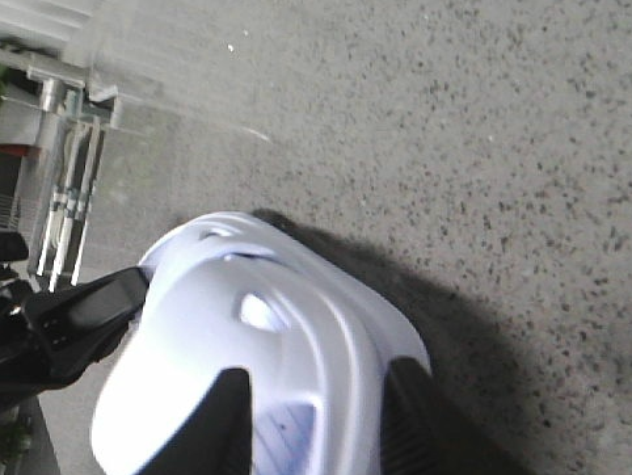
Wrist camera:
- I need to know if the point at (x=422, y=248) is closer than 100 mm to the camera. Answer yes or no.
- no
- Say how far the point at (x=421, y=120) is from the point at (x=422, y=248). [mm] Reply in plain English.
- Straight-line distance, the point at (x=421, y=120) to the point at (x=422, y=248): 56 mm.
- Please report the distance between the lens and the point at (x=424, y=47). [mm] Tell me briefly.
- The depth of the point at (x=424, y=47) is 275 mm.
- From where the camera is, is the point at (x=257, y=159) the more distant one compared to the point at (x=421, y=120)? Answer yes or no.
- yes
- Judge whether the point at (x=447, y=273) lies more than 100 mm away from the camera. Answer yes or no.
- yes
- Depth comparison between the point at (x=206, y=293) and the point at (x=400, y=207): which is farther? Answer in a sentence.
- Measured from the camera, the farther of the point at (x=206, y=293) and the point at (x=400, y=207) is the point at (x=400, y=207).
